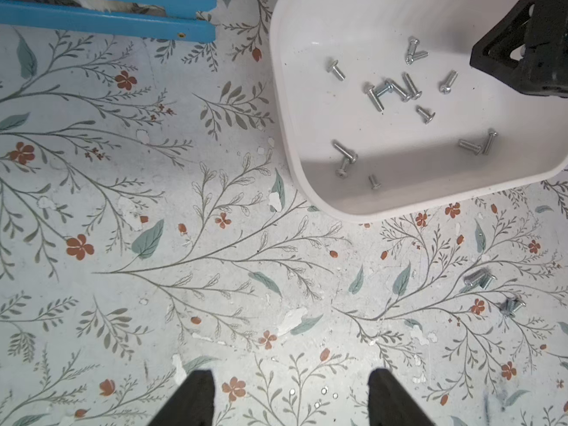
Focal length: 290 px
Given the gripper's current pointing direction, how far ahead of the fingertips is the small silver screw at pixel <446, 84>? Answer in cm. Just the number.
24.4

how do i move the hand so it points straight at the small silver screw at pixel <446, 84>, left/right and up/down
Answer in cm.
14.4 to the right, 7.1 up

